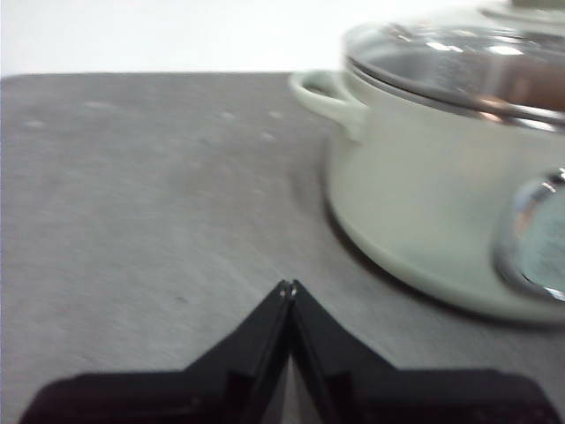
The bare counter at x=160, y=194 is at a depth of 37.6 centimetres.
The depth of the pot at x=416, y=203 is 23.0 centimetres.
The range from the camera to point x=94, y=48 is 67.4 centimetres.
Point x=171, y=200 is more remote from the camera than point x=445, y=122 by 16.6 centimetres.
From where the picture was taken, point x=267, y=183 is about 39.8 centimetres away.
From the lens, point x=203, y=200 is about 37.1 centimetres away.
In this image, the depth of point x=20, y=374 is roughly 22.2 centimetres.
